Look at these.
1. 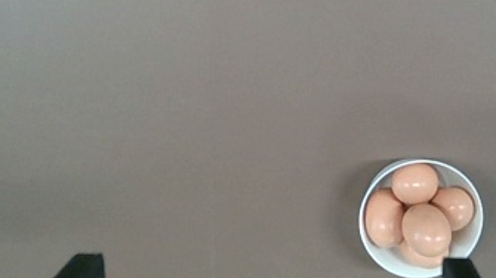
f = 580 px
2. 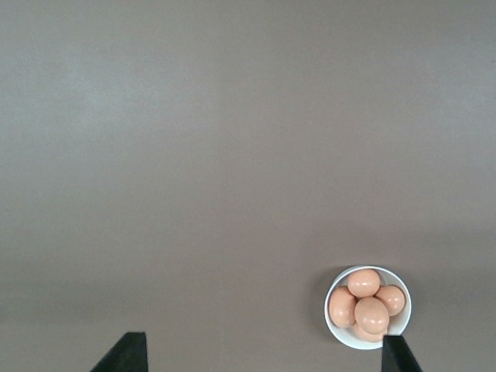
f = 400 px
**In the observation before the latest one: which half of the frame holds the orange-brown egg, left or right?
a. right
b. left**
a. right

